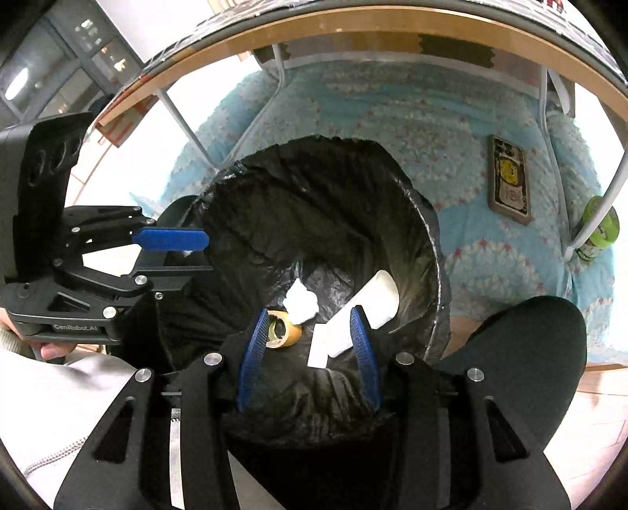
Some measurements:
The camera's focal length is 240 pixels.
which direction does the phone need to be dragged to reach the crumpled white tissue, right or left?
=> left
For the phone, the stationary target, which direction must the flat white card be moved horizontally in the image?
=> right
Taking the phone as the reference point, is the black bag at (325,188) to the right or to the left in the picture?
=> left
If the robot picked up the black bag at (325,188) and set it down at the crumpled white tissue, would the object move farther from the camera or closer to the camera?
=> farther
